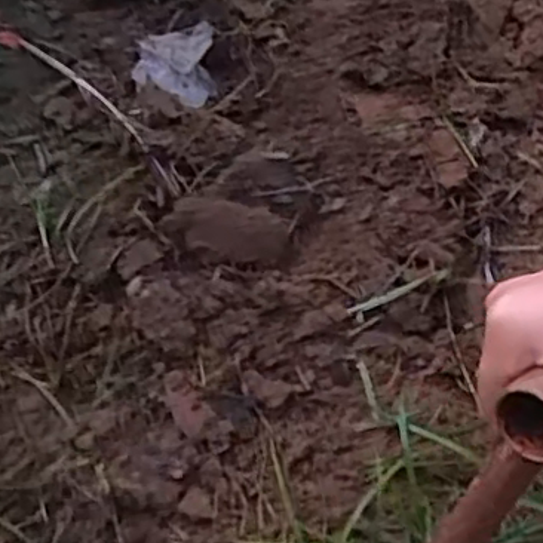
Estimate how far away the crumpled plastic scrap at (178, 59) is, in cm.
63.1
